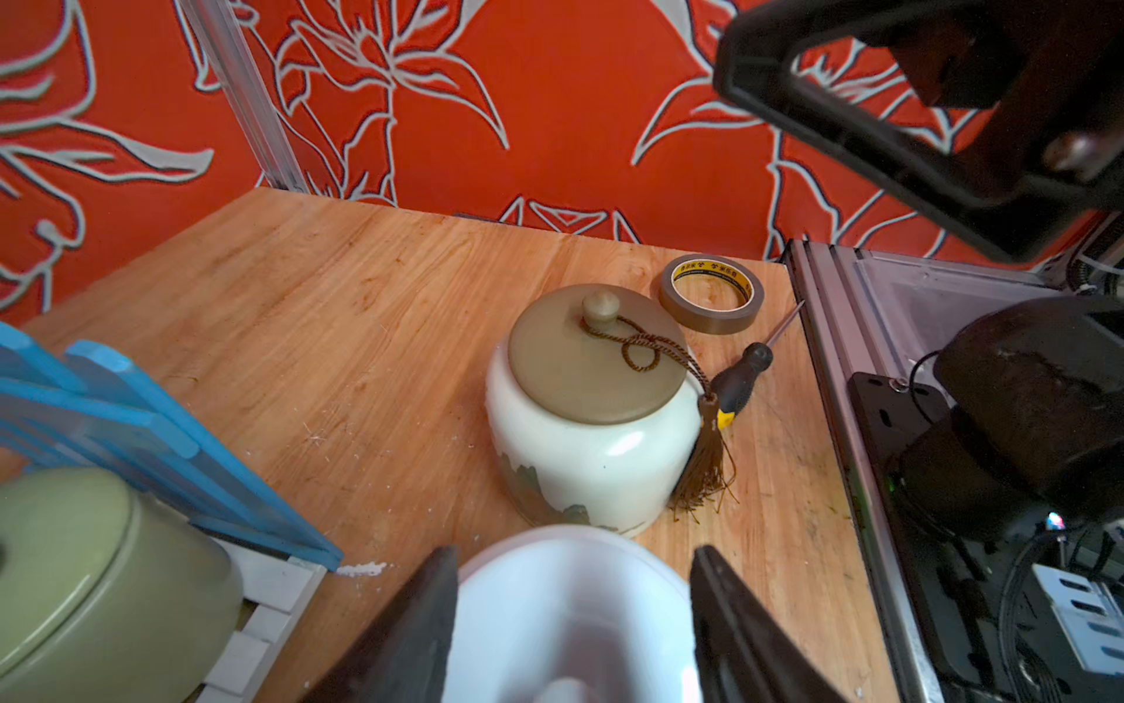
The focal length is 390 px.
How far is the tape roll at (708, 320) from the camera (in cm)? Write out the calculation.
Real size ≈ 9.5 cm
Edge pixels: (661, 281), (760, 306)
Size in pixels = √((760 − 661)² + (306 − 281)²) = 102 px
Distance = focal length × real size / size in pixels = 390 × 9.5 / 102 = 36.3 cm
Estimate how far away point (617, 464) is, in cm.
18.8
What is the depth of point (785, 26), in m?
0.083
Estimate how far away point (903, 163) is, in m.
0.091
